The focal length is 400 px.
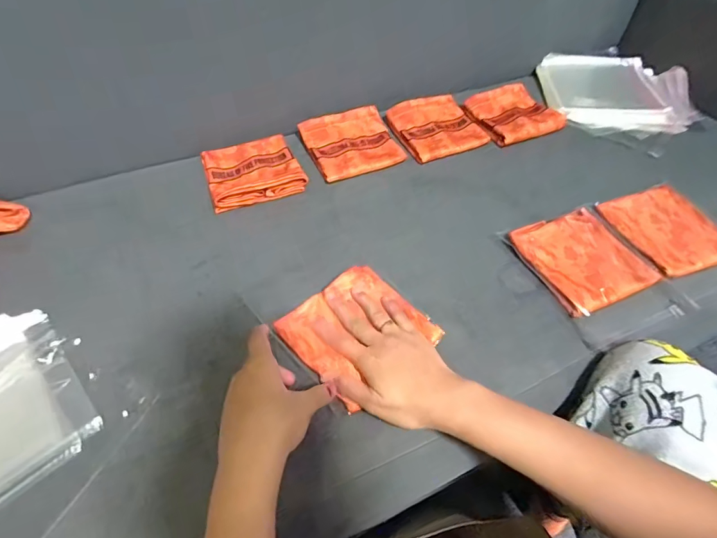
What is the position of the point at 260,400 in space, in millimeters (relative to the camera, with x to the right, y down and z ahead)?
(-68, 92, 280)

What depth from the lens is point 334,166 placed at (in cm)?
56.0

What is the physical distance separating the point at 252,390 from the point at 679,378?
14.07 inches

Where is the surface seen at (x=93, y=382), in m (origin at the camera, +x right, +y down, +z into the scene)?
(-0.248, 0.106, 0.375)

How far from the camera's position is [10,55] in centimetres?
58.4

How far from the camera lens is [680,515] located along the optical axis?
0.254m

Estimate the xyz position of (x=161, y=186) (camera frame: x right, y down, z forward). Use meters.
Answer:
(-0.260, -0.109, 0.528)

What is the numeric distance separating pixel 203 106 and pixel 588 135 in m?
0.685

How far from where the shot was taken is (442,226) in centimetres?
50.7

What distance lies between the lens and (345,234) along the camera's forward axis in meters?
0.504

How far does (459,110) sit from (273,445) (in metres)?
0.585

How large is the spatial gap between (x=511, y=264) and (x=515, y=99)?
0.359 meters

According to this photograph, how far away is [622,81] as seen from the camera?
0.735 meters

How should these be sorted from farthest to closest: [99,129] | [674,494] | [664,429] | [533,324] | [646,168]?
[99,129] > [646,168] > [533,324] > [664,429] > [674,494]

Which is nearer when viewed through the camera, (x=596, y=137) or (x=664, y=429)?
(x=664, y=429)

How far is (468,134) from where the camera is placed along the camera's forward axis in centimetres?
62.1

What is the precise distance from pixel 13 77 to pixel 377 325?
2.145ft

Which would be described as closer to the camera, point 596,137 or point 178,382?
point 178,382

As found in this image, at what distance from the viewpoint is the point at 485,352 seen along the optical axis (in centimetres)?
41.5

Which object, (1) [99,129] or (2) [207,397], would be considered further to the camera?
(1) [99,129]

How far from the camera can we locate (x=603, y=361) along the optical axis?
1.322 ft

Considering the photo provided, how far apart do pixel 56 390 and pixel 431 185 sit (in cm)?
47.9

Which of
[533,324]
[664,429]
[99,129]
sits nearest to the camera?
[664,429]
